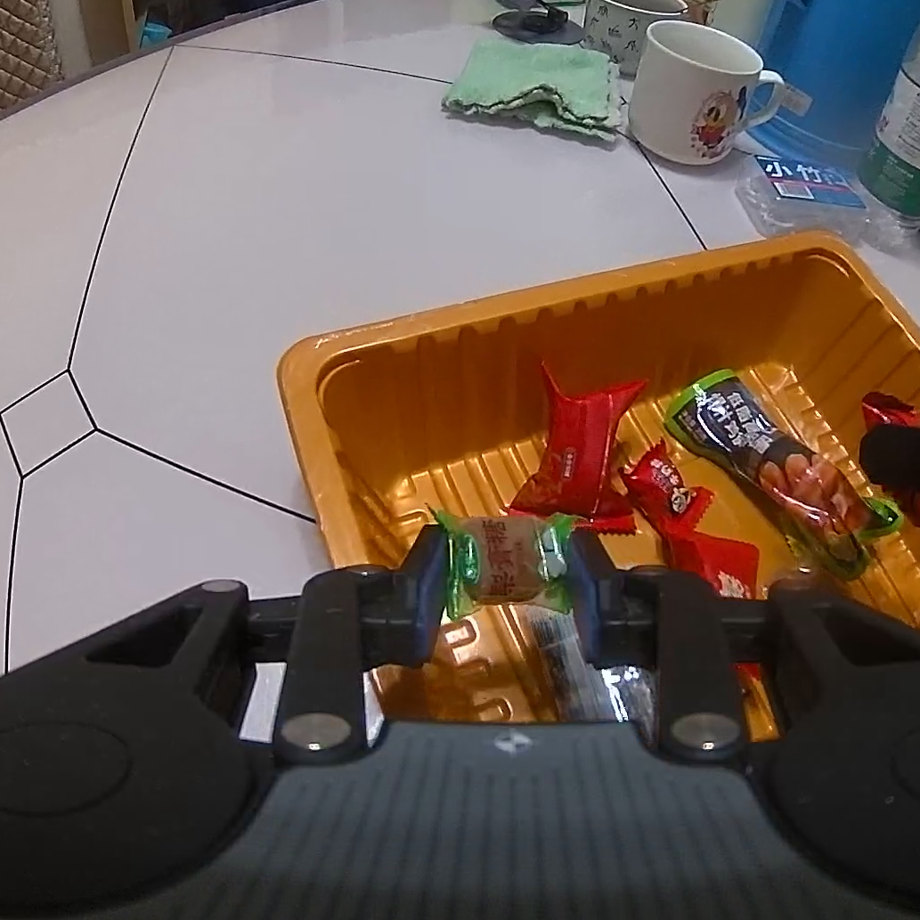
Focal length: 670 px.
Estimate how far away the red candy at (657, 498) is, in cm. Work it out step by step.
True size ~ 2.2 cm
Opposite edges: (642, 513), (682, 476)
Size in pixels = sqrt((682 - 642)**2 + (513 - 476)**2) = 54 px
Depth = focal length * true size / size in pixels = 670 * 2.2 / 54 = 27.3 cm
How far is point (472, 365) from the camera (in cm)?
25.0
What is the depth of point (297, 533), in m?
0.25
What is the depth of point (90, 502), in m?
0.24
